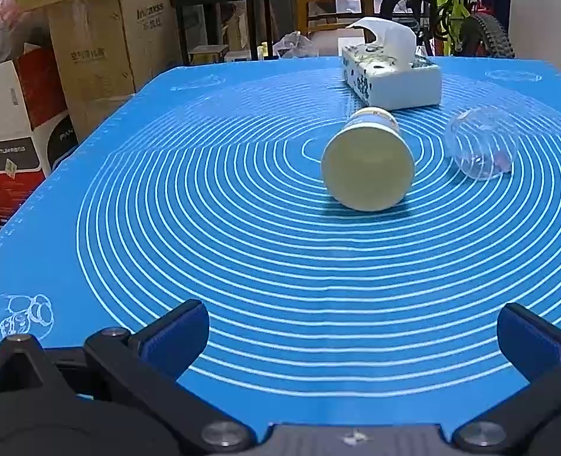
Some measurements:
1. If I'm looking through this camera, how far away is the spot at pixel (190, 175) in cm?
42
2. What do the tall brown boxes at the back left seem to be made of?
They seem to be made of cardboard.
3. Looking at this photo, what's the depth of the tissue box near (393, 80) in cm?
46
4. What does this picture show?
A gripper's view of a blue surface with white curved lines, holding a cup on its side, a clear cup and a tissue box.
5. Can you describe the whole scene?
A blue covering patterned with white curved lines fills most of the view, with a pale cup lying on its side, a clear cup and a tissue box on it. Dark gripper fingers with blue pads reach in from the bottom corners. Cardboard boxes stand at the left, and part of a bicycle can be seen in the background.
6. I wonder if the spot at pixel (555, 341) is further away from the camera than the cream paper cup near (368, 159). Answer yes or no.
No
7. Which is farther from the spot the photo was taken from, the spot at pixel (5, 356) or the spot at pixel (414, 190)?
spot at pixel (414, 190)
